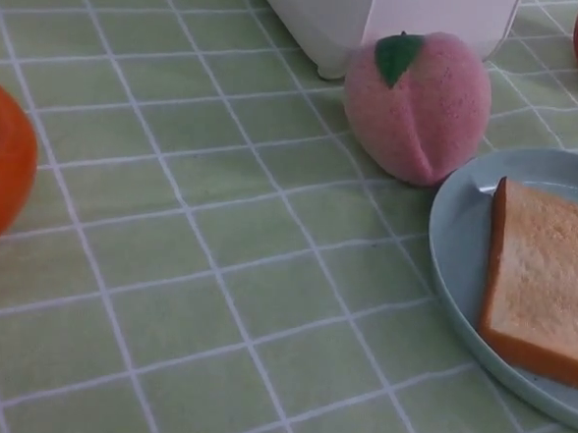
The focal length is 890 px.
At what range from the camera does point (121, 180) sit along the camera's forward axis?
0.43 meters

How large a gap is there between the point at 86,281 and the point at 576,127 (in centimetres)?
32.6

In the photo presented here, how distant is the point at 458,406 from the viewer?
37.1 centimetres

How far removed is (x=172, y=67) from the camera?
1.617 feet

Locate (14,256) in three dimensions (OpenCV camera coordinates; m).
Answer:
(-0.111, 0.016, 0.382)

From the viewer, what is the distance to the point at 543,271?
0.41 m

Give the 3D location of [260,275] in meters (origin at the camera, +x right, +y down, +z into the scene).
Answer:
(-0.013, 0.026, 0.401)

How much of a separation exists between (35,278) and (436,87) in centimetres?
20.5

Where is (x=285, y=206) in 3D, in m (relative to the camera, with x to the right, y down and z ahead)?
(-0.002, -0.005, 0.435)

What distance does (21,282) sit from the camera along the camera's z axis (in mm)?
374

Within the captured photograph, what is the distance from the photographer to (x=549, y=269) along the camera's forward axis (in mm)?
415

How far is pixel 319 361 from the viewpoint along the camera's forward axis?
375 millimetres

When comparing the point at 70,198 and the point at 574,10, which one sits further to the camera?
the point at 574,10

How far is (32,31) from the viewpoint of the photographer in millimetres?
487

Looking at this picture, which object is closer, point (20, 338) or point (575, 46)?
point (20, 338)

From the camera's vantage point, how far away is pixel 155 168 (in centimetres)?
43.5

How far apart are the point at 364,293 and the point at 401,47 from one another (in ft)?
0.43

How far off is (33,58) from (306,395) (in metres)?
0.23

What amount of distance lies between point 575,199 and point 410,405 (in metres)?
0.18

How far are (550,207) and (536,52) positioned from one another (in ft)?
0.66

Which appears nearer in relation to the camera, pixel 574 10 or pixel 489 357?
pixel 489 357
